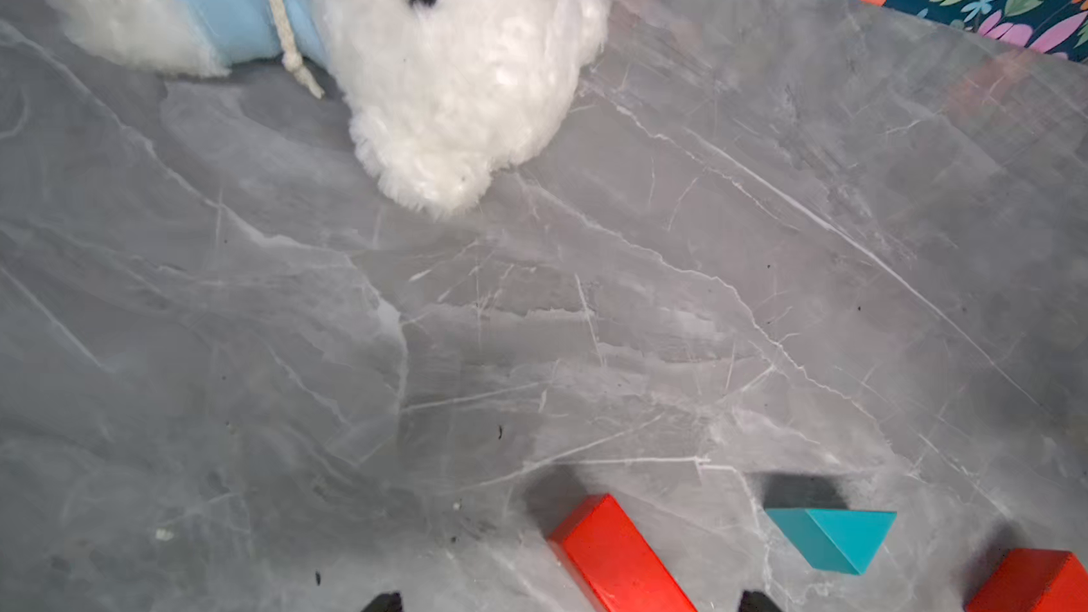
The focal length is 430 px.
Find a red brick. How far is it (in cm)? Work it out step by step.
Location: (623, 580)
Endpoints: (592, 606), (658, 557)
Size in pixels = sqrt((658 - 592)**2 + (606 - 557)**2) = 82 px
Physical size ~ 3.2 cm
Depth = focal length * physical size / size in pixels = 430 * 3.2 / 82 = 16.8 cm
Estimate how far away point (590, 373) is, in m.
0.23
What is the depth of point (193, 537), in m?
0.17
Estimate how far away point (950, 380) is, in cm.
29.1
